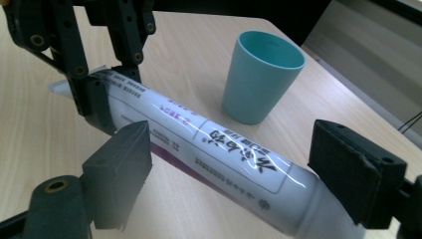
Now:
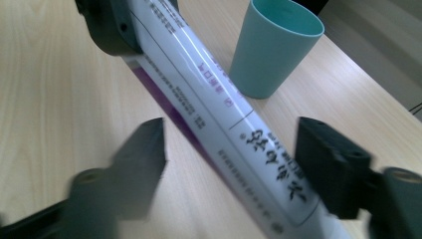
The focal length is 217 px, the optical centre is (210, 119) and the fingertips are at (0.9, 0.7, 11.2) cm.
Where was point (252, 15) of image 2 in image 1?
[238, 51]
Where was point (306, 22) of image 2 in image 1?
[289, 54]
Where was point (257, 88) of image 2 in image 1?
[249, 115]
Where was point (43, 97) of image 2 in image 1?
[48, 133]
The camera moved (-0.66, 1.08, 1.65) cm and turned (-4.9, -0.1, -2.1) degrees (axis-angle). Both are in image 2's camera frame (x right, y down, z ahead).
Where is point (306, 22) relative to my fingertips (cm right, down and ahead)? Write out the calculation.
Match in image 1: (289, 54)
Lens distortion: small, but the point shifts too little to triangulate reliably
Depth by eye: about 25.9 cm
Right of the camera = (x - centre x) * depth / focal length = (306 - 210) * 25.9 / 217 = 11.5 cm
Down from the camera = (y - centre y) * depth / focal length = (22 - 119) * 25.9 / 217 = -11.6 cm
Offset = (right, down, depth) - fingertips = (11.5, -11.6, 25.9) - (0.9, 0.7, 11.2) = (10.6, -12.3, 14.7) cm
Between the fingers? no
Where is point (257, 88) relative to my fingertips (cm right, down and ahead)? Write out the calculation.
Match in image 1: (249, 115)
Lens distortion: small
With the camera's turn undone = (249, 115) rotated by (4.9, 0.1, 2.1) degrees = (250, 98)
Shift in y = 98 - 88 = 10 px
Pixels from centre = 98 - 119 = -21 px
Depth = (focal length * move down - pixels from centre * move ahead) / shift = (217 * 1.08 - (-21) * 1.65) / 10 = (234.36 - (-34.65)) / 10 = 269.01 / 10 = 26.9 cm
Right of the camera = (x - centre x) * depth / focal length = (257 - 210) * 26.9 / 217 = 5.8 cm
Down from the camera = (y - centre y) * depth / focal length = (88 - 119) * 26.9 / 217 = -3.8 cm
Offset = (right, down, depth) - fingertips = (5.8, -3.8, 26.9) - (0.9, 0.7, 11.2) = (4.9, -4.5, 15.7) cm
Between the fingers? no
